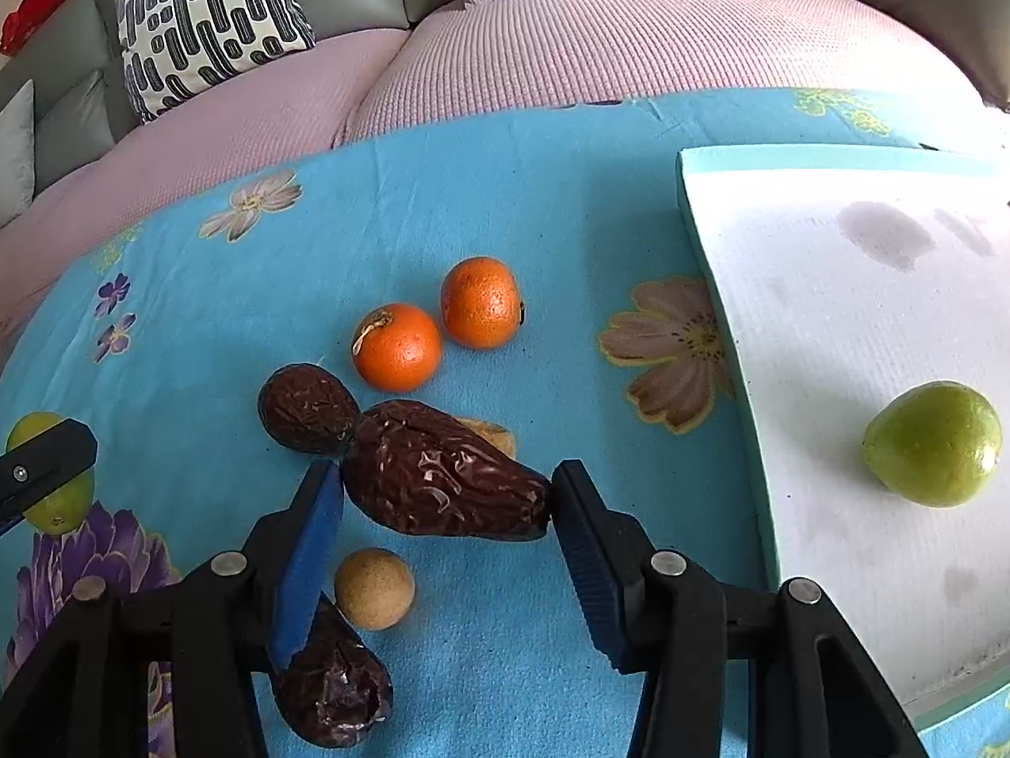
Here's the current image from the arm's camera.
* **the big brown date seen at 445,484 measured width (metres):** 0.028
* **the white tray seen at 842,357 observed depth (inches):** 5.3
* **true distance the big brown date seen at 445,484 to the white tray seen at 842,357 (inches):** 6.0
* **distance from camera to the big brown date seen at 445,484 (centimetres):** 10.8
